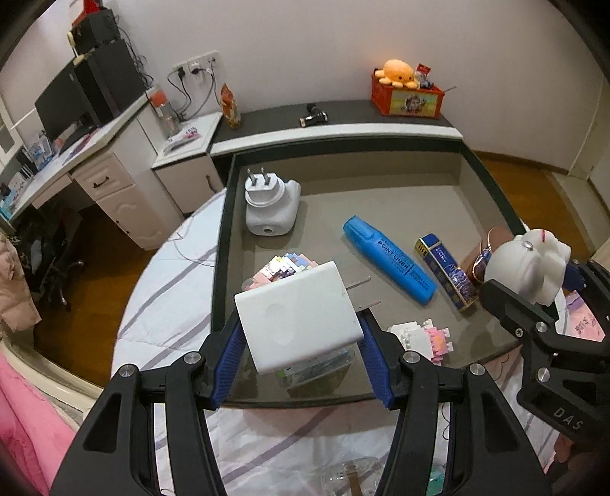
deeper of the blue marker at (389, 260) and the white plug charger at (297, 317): the blue marker
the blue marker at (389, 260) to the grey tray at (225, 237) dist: 137 millimetres
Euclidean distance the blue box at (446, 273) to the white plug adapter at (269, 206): 167 millimetres
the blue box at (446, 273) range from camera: 175 millimetres
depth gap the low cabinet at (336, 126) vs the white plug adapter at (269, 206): 678 millimetres
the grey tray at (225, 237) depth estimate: 182 millimetres
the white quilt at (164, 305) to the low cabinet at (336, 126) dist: 934 millimetres
